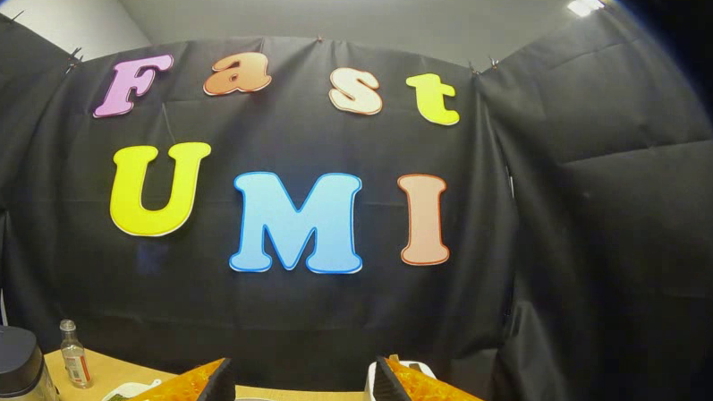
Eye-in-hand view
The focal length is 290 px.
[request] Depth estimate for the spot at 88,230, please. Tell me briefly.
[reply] 553 millimetres or so.
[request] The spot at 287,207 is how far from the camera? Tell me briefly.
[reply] About 732 millimetres.
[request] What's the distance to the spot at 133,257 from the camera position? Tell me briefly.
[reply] The spot at 133,257 sits about 581 millimetres away.
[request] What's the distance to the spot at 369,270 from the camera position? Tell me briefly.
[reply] It's 745 millimetres away.
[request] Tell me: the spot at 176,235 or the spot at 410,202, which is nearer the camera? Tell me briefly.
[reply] The spot at 176,235, it seems.
